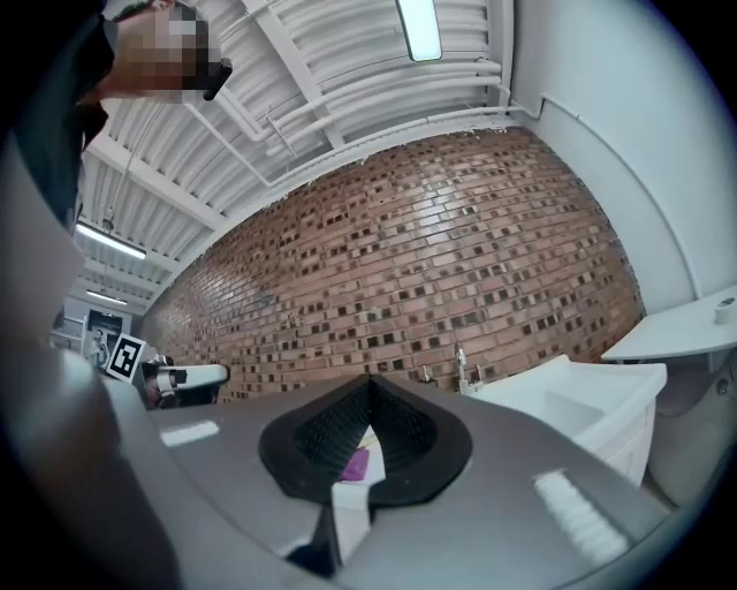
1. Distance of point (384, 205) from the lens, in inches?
39.1 inches
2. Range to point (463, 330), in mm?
700 millimeters
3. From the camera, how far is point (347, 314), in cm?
87.2 centimeters
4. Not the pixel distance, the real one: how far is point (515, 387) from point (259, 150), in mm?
2501 millimeters
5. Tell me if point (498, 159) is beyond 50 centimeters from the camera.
yes
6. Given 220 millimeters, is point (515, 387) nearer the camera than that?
no
